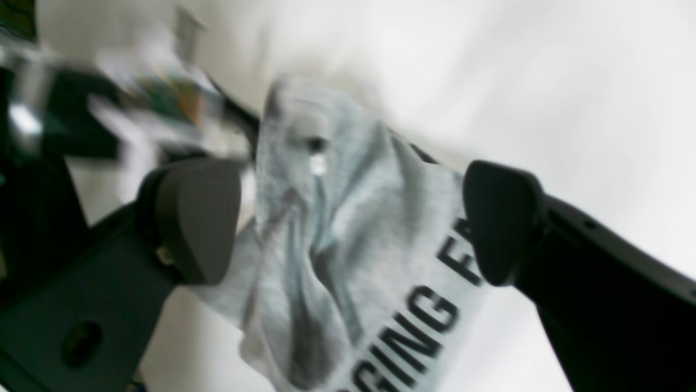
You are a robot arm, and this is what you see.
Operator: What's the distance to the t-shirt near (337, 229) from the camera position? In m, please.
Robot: 0.256 m
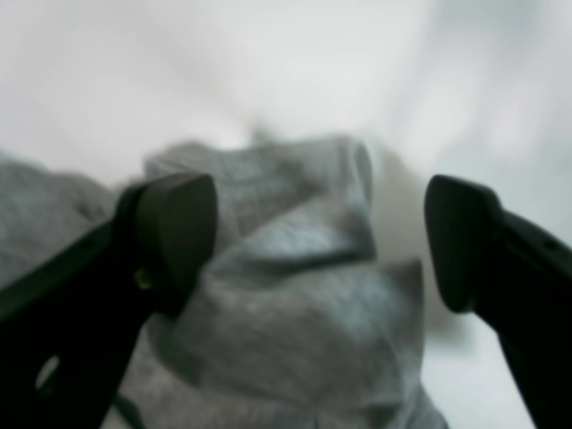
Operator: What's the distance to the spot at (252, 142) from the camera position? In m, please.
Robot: 0.155 m
